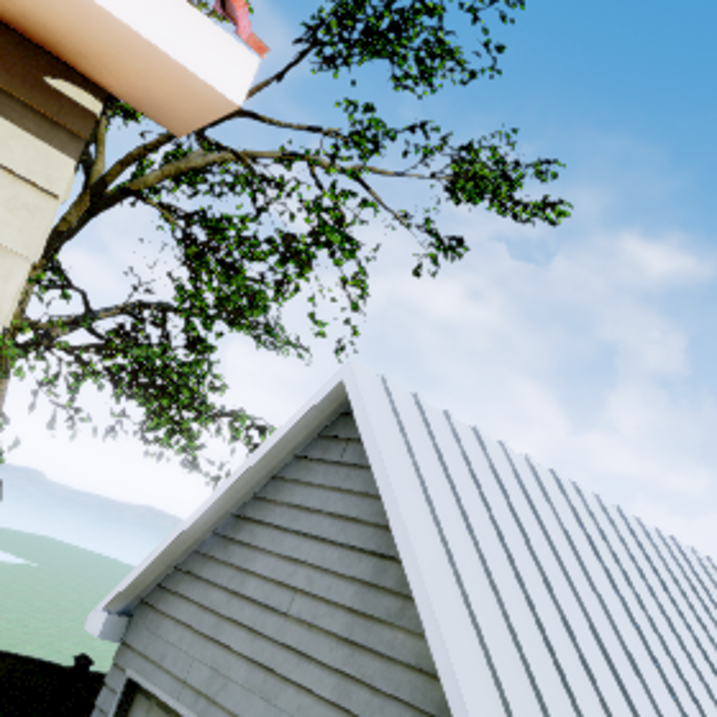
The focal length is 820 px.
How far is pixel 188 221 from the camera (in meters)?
20.7

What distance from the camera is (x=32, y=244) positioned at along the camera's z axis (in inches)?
117

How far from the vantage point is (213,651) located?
819 centimetres

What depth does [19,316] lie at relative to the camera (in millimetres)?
18504

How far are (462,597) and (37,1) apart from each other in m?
4.92

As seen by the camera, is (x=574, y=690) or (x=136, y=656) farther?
(x=136, y=656)

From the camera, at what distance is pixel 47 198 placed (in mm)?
3025

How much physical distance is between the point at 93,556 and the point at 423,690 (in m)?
75.0

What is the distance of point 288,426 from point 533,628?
317cm

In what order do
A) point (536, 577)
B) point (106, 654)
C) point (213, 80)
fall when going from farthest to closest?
1. point (106, 654)
2. point (536, 577)
3. point (213, 80)

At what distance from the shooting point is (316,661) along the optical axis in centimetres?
698

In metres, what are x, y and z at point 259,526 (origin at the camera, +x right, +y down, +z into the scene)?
(-1.01, 1.78, 8.53)

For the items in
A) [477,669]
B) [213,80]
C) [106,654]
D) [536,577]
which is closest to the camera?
[213,80]

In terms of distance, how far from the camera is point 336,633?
6917 mm

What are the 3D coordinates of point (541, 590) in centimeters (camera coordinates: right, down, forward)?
(167, 212, 725)

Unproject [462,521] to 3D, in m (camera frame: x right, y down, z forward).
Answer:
(0.93, 1.46, 7.16)

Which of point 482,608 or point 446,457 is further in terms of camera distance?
point 446,457

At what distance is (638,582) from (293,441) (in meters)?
4.31

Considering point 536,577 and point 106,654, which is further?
point 106,654

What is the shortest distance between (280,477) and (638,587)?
4243mm

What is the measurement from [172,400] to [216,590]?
8272 mm

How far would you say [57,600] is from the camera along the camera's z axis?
38.7 m

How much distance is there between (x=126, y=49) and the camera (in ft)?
9.31
